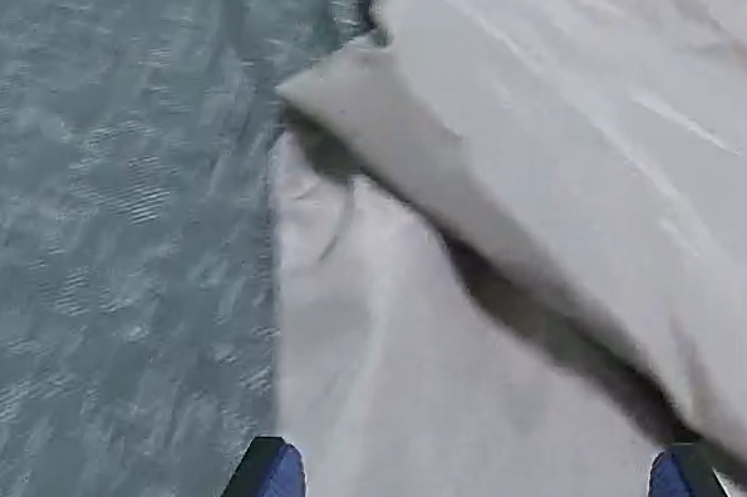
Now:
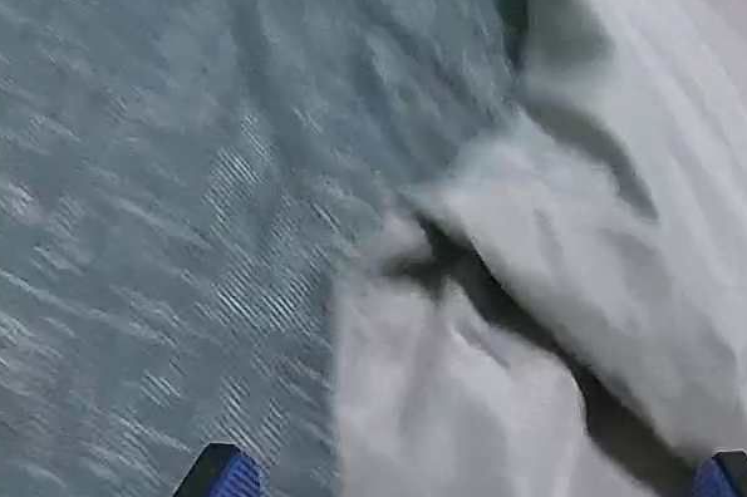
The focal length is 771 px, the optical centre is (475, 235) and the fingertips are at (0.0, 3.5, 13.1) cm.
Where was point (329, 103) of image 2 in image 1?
[295, 48]
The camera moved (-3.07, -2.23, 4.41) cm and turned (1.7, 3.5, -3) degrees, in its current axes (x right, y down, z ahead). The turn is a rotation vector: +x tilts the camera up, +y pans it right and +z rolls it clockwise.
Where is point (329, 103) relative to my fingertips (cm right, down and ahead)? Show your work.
In image 1: (295, 48)
Lens distortion: too large to triangulate
Estimated depth ≈ 18.9 cm
Right of the camera = (x - centre x) × depth / focal length = (329 - 475) × 18.9 / 771 = -3.6 cm
Down from the camera = (y - centre y) × depth / focal length = (103 - 235) × 18.9 / 771 = -3.2 cm
Offset = (right, down, depth) - fingertips = (-3.6, -3.2, 18.9) - (0.0, 3.5, 13.1) = (-3.6, -6.7, 5.8) cm
If I closed now, would that point be between the fingertips? no
